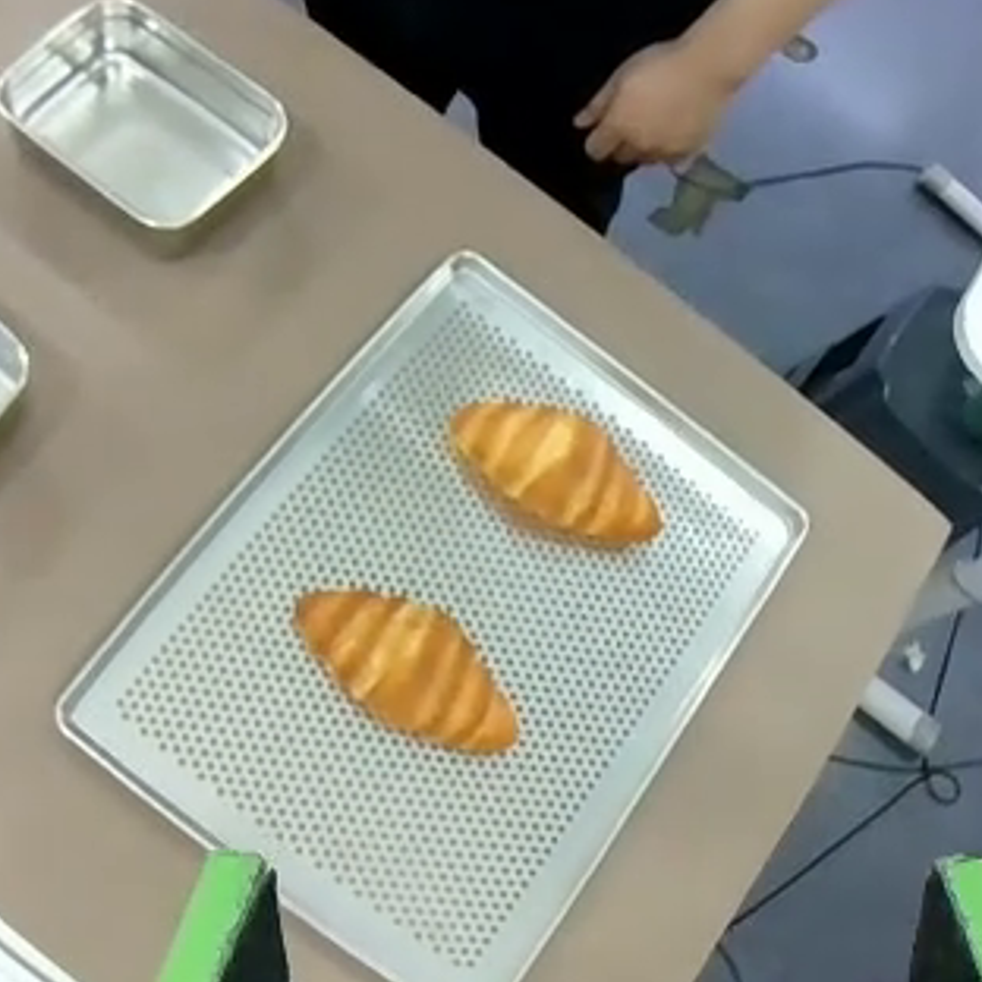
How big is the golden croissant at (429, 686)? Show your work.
Physical size ≈ 12.8 cm
Opposite edges: (336, 593), (494, 751)
Size in the image = √((494 - 336)² + (751 - 593)²) = 223 px
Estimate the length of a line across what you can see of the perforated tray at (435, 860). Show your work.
Physical size ≈ 30.9 cm
Opposite edges: (247, 477), (646, 784)
Size in the image = √((646 - 247)² + (784 - 477)²) = 503 px
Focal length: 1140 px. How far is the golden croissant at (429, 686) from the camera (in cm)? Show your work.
Distance from the camera = focal length × physical size / size in the image = 1140 × 12.8 / 223 = 65.4 cm
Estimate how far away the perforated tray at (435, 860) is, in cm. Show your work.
Distance from the camera = focal length × physical size / size in the image = 1140 × 30.9 / 503 = 70.0 cm
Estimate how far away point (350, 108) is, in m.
0.767
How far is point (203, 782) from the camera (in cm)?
61.6
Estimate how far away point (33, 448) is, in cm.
63.5
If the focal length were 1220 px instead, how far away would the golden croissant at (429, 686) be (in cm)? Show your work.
Distance from the camera = focal length × physical size / size in the image = 1220 × 12.8 / 223 = 70.0 cm
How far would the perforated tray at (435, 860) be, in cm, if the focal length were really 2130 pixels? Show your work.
Distance from the camera = focal length × physical size / size in the image = 2130 × 30.9 / 503 = 130.8 cm
